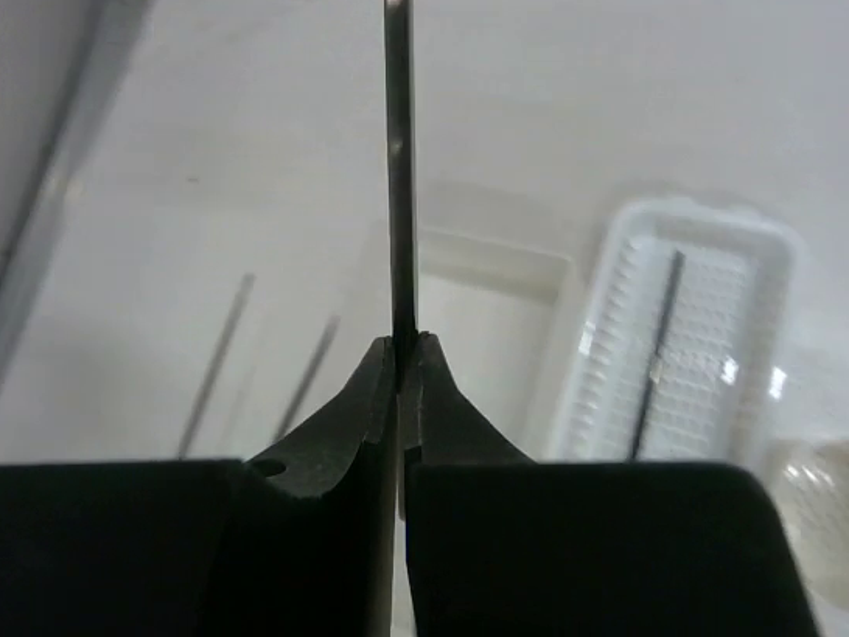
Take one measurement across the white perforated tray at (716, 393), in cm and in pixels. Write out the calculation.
Physical size ≈ 10.9 cm
Edges: (585, 319), (776, 362)
Size in pixels = √((776 - 585)² + (362 - 319)²) = 196 px
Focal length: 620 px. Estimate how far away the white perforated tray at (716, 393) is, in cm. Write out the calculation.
Distance = focal length · physical size / size in pixels = 620 · 10.9 / 196 = 34.5 cm
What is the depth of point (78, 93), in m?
0.621
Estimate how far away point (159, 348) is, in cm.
50.4
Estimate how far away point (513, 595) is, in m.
0.029
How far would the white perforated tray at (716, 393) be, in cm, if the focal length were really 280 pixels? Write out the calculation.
Distance = focal length · physical size / size in pixels = 280 · 10.9 / 196 = 15.6 cm
